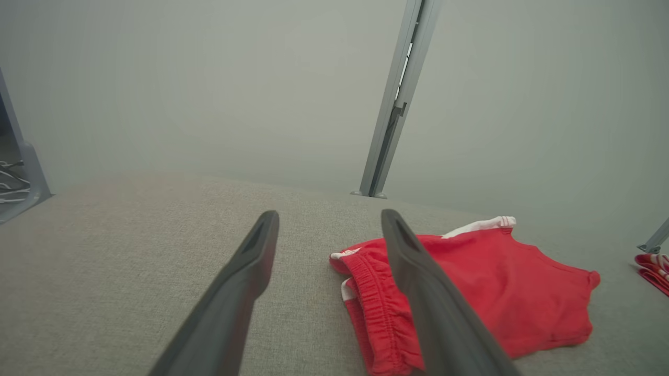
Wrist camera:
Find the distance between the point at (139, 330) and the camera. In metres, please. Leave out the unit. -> 0.182
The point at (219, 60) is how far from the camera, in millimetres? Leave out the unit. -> 578
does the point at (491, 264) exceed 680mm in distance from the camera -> no
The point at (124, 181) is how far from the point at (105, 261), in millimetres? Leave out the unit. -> 186
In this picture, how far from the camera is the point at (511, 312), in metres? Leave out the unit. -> 0.204
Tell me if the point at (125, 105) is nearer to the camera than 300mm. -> no
